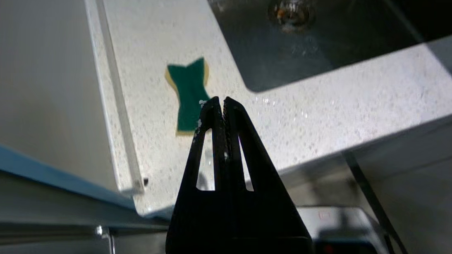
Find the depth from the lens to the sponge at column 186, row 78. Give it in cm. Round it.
Close to 36 cm.
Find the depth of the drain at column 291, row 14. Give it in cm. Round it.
Close to 68 cm.
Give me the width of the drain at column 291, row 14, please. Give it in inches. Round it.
About 5 in.
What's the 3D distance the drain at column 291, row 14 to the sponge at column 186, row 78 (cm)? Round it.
They're about 46 cm apart.
